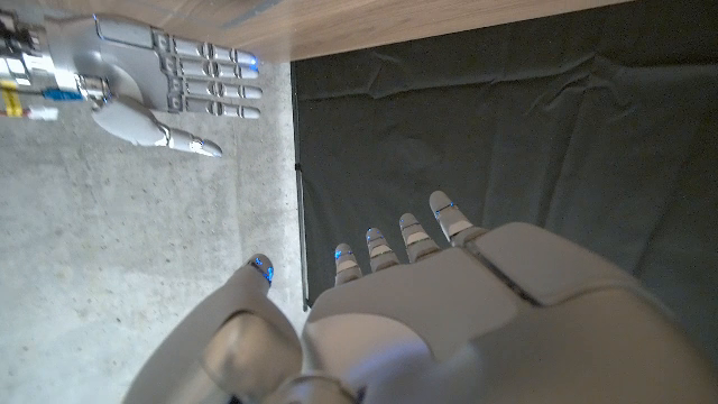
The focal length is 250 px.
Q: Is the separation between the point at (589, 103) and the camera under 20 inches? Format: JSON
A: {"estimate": true}
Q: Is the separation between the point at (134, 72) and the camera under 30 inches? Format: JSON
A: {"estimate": true}
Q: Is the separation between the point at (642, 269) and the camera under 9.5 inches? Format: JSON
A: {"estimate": false}
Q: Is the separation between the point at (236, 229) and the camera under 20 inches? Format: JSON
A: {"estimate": false}
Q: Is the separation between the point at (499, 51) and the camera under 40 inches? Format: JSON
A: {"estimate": true}
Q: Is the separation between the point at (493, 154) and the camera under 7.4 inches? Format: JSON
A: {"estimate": false}
